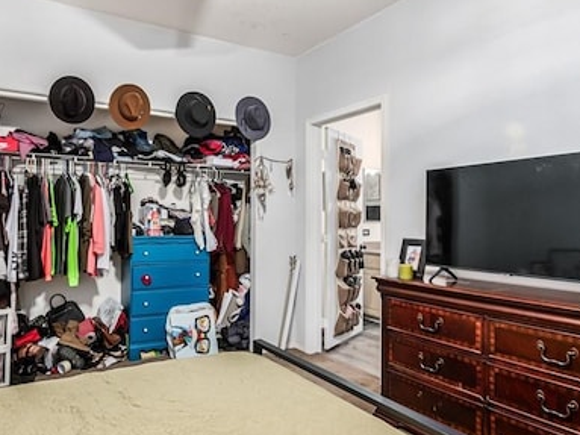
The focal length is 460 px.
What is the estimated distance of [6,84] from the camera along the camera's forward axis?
3.01 m

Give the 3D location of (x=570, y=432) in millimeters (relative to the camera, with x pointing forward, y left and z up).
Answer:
(1925, -1118, -862)

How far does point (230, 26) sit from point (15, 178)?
201 cm

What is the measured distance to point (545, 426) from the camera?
200 centimetres

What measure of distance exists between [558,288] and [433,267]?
736mm

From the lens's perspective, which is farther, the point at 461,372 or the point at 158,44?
the point at 158,44

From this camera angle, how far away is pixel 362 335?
4.84 m

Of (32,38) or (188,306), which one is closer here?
(32,38)

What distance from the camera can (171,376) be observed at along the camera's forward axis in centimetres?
178

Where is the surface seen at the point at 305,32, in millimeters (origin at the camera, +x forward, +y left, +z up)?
(3785, -117, 1526)

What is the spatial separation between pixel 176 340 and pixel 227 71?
2.32 metres

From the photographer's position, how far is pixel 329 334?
14.0 ft

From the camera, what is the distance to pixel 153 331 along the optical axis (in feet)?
12.5

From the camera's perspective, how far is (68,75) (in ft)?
10.7

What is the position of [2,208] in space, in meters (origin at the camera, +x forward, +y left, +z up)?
(3.18, 2.07, 0.07)

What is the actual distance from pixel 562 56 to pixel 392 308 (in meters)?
1.57

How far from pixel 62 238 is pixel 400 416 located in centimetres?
286

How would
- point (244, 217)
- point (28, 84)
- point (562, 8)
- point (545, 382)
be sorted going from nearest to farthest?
1. point (545, 382)
2. point (562, 8)
3. point (28, 84)
4. point (244, 217)

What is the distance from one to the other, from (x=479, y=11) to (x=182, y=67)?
7.32 feet

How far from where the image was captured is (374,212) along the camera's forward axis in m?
5.74

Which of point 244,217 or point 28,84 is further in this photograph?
point 244,217

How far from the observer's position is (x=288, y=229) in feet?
14.1

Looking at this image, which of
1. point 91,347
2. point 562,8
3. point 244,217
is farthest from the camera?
point 244,217
